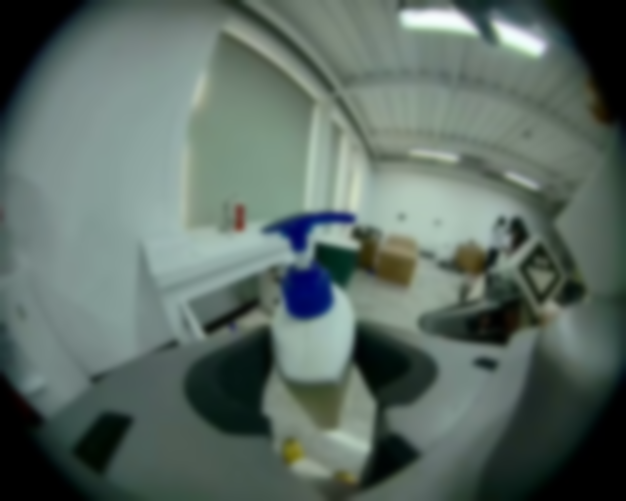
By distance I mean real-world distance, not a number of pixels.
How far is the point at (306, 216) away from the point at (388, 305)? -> 191 centimeters
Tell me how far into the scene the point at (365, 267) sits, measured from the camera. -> 269 centimeters
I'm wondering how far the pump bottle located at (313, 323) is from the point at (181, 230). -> 110 centimeters
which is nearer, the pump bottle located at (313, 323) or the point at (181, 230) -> The pump bottle located at (313, 323)
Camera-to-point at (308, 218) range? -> 7 centimeters
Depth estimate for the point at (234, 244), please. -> 67 centimeters
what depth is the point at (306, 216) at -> 7 centimeters
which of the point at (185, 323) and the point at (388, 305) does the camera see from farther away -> The point at (388, 305)
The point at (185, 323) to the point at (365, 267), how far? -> 270 centimeters
